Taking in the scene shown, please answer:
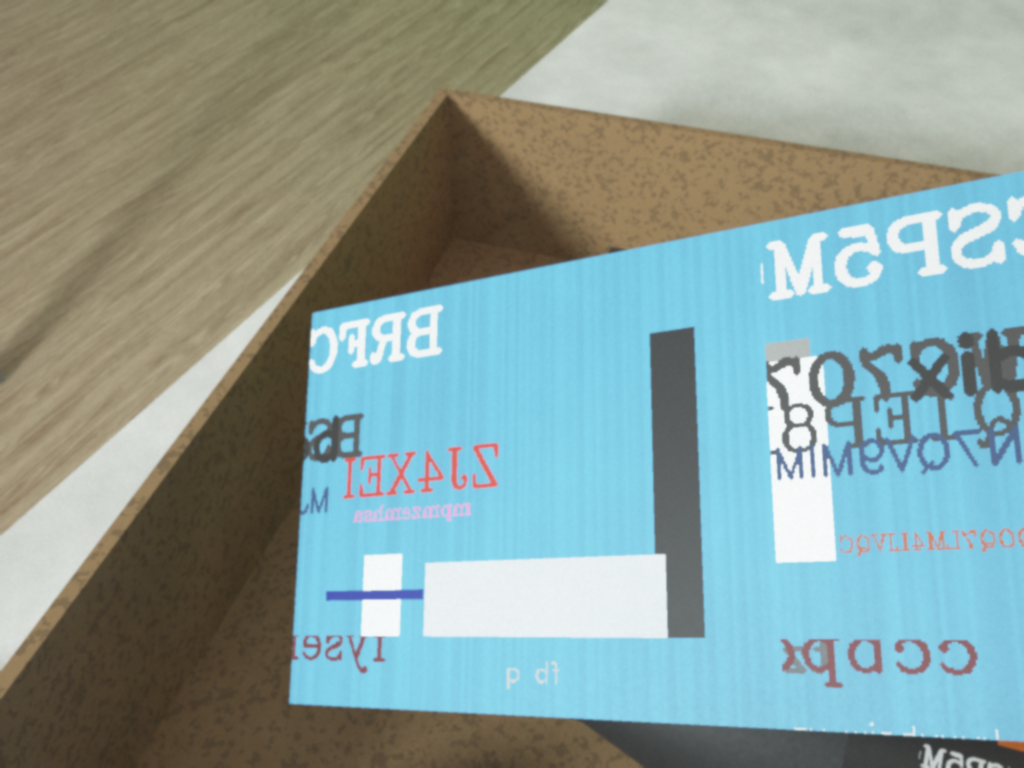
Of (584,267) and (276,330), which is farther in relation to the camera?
(276,330)

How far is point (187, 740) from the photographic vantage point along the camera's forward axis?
294mm

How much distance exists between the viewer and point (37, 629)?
237mm

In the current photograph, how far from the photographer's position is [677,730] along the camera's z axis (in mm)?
250

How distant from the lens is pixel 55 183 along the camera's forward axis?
2.069 m

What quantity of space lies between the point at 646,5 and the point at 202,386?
413 millimetres

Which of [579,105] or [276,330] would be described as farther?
[579,105]

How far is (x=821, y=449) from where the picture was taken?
0.173 meters

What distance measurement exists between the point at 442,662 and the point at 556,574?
30 millimetres

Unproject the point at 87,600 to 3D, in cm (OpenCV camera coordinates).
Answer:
(-10.3, 5.2, 24.8)

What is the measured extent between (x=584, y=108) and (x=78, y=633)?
0.408 metres

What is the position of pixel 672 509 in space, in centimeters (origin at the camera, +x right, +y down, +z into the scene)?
(2.9, 2.3, 18.5)

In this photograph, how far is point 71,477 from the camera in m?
0.370

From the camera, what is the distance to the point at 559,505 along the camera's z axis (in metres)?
0.197

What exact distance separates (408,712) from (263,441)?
0.095 meters

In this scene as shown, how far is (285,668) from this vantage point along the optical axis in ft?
1.020

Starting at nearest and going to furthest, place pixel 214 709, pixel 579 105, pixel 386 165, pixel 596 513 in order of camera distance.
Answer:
pixel 596 513 < pixel 214 709 < pixel 386 165 < pixel 579 105

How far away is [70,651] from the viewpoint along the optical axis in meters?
0.246

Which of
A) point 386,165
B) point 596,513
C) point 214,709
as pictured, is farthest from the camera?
point 386,165

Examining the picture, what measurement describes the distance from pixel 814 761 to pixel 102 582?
176 millimetres

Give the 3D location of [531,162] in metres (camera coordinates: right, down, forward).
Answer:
(0.008, -0.093, 0.432)

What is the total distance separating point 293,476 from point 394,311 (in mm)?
142
